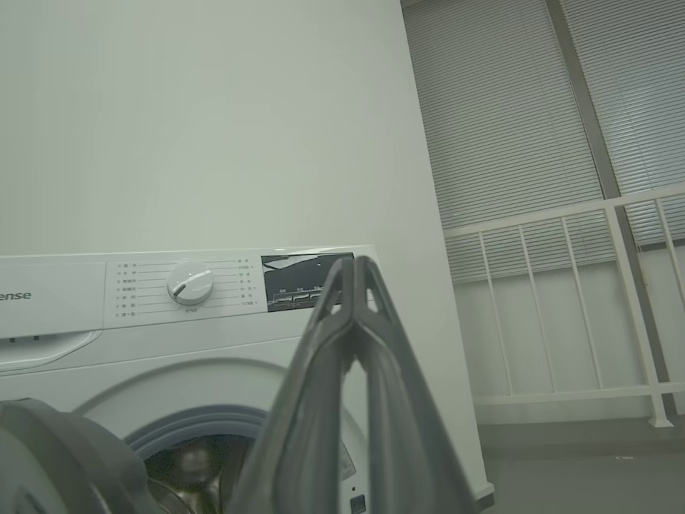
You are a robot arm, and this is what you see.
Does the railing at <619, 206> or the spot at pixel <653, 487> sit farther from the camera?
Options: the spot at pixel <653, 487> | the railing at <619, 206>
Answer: the railing at <619, 206>
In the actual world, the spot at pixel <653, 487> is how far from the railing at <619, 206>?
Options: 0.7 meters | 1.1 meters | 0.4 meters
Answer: 1.1 meters
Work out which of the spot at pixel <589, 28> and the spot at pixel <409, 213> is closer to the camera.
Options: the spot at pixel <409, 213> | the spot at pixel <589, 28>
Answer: the spot at pixel <409, 213>
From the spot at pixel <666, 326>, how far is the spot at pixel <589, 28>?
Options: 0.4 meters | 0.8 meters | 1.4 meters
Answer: 1.4 meters
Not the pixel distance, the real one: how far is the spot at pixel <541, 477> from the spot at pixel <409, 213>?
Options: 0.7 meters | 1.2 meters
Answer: 1.2 meters
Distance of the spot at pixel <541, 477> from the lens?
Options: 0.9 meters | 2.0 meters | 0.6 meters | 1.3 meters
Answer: 1.3 meters
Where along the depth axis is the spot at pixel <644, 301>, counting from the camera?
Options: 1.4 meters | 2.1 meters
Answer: 1.4 meters
